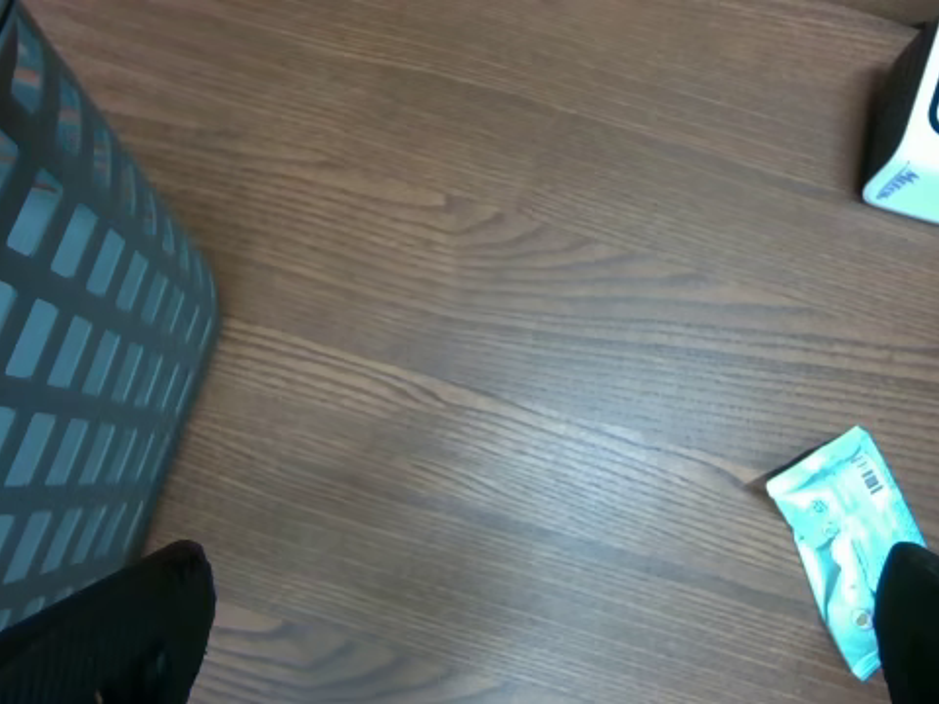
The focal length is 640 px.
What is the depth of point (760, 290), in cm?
43.7
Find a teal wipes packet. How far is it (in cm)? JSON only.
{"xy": [834, 491], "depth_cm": 40.4}
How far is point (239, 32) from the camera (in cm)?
44.3
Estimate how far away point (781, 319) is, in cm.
43.3
